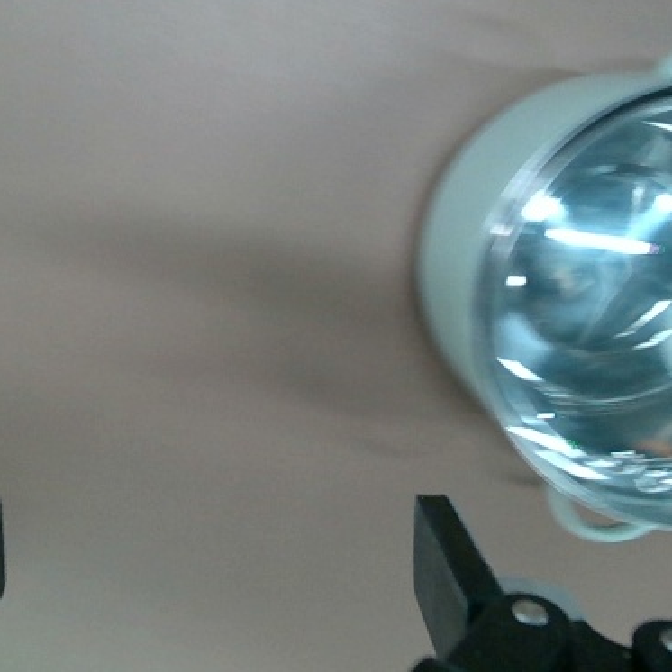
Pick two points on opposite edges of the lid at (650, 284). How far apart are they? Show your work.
Real size: about 23.2 cm
Endpoints: (650, 96), (650, 523)
Size in pixels = 523 - 96 = 427 px
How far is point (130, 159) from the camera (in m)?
0.488
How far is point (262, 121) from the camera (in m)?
0.484
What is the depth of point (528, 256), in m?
0.404
